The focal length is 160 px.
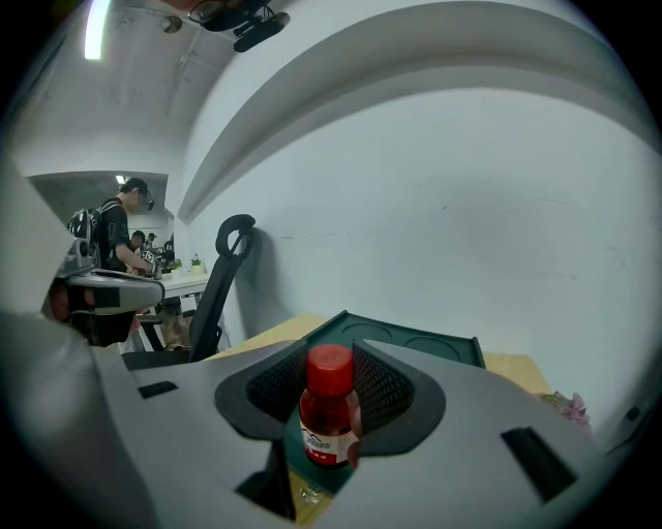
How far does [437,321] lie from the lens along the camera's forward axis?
282 millimetres

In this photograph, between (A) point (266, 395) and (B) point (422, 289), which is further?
(B) point (422, 289)

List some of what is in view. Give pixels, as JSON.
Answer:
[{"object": "bottle", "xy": [328, 411]}]

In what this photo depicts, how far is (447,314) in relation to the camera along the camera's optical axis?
270mm

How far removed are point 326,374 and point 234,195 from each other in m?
0.929

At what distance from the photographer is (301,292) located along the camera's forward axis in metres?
0.495

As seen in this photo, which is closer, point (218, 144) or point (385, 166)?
point (385, 166)

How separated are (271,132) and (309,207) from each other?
42.9cm

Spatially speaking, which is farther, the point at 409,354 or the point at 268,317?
the point at 268,317

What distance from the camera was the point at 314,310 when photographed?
472mm

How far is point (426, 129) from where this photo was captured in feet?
0.795

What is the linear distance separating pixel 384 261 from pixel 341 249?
0.113 metres

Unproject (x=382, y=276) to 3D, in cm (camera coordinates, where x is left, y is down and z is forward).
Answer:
(-11.5, 3.0, 34.3)

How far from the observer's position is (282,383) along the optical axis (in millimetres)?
75

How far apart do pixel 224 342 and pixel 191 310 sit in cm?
147.9

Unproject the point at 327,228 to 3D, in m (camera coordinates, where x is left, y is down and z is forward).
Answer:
(0.011, -0.093, 0.413)

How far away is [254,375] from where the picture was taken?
5.9cm

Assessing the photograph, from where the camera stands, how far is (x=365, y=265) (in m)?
0.363
